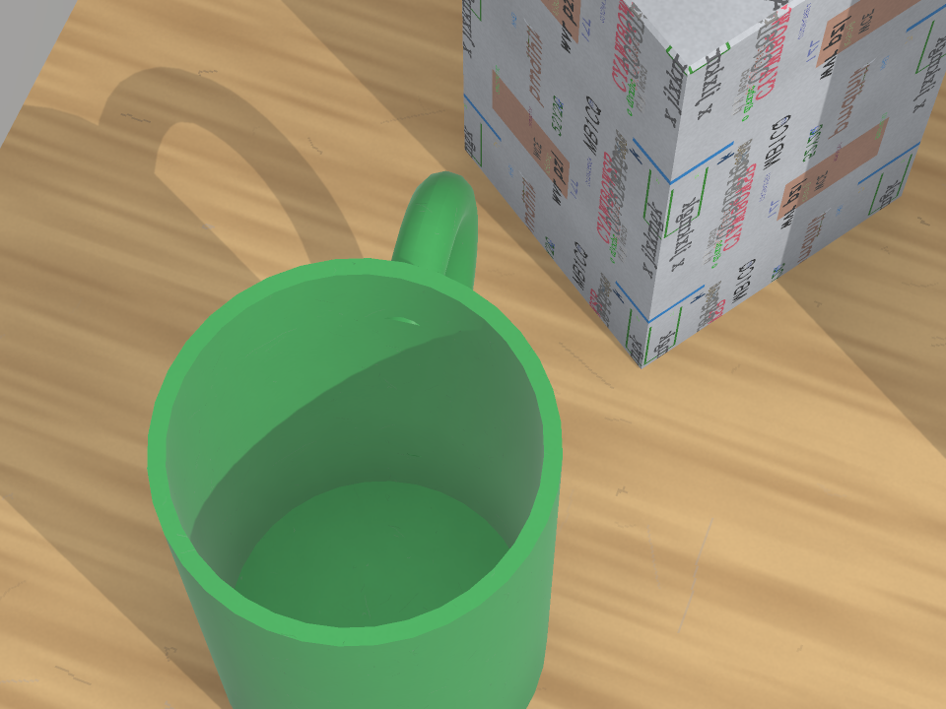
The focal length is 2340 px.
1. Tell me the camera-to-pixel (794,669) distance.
about 0.469 metres
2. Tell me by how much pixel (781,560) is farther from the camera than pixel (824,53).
about 0.066 metres
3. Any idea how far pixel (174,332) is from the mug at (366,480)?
about 0.055 metres
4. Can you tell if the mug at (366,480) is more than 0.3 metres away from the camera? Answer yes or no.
yes
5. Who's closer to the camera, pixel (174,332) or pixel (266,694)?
pixel (266,694)
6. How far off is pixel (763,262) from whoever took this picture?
about 0.487 metres
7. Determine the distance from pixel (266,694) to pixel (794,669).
about 0.117 metres
